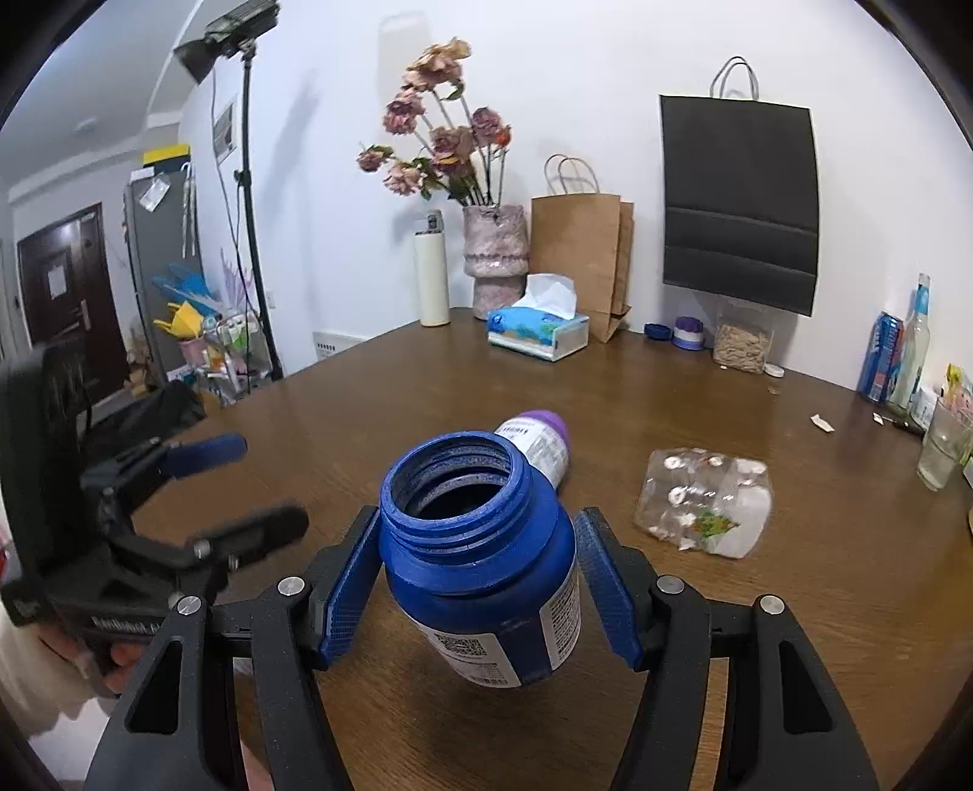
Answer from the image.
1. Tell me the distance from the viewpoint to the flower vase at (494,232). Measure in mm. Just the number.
654
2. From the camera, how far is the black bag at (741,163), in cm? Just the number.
34.7
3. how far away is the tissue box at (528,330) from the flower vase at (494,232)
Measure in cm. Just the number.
24.7
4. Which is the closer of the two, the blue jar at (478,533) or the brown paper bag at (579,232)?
blue jar
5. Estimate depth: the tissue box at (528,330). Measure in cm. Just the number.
55.3
